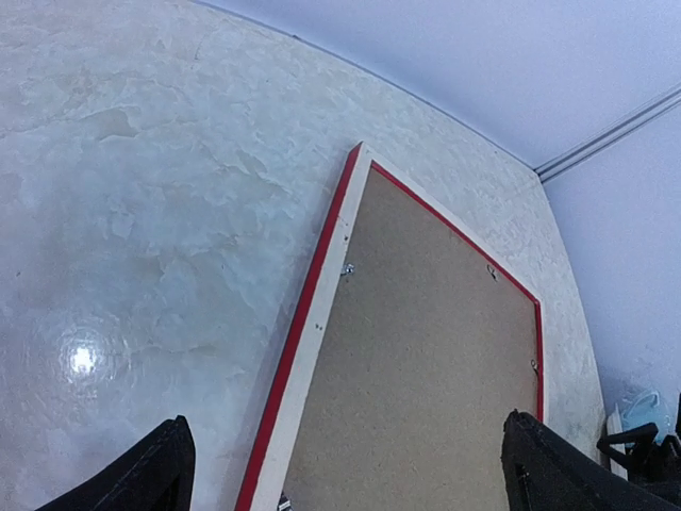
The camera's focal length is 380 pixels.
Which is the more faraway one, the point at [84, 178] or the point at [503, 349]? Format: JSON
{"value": "point at [503, 349]"}
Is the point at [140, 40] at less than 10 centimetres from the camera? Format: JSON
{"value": false}
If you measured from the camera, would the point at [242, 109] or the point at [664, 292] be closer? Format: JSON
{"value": "point at [242, 109]"}
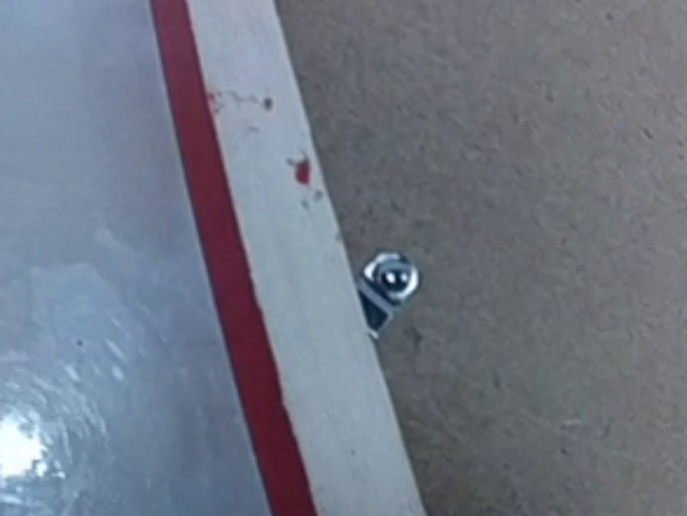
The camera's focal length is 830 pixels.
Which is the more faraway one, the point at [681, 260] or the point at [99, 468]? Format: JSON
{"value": "point at [681, 260]"}
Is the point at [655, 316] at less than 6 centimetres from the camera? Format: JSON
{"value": false}
